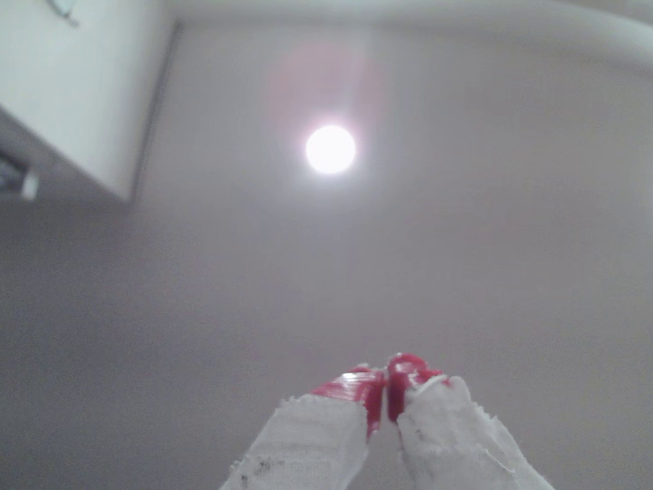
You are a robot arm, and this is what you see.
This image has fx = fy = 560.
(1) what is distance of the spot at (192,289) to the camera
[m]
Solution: 1.775
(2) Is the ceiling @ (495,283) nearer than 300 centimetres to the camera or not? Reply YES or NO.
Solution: YES
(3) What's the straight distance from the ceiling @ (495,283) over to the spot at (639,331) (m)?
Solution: 0.542
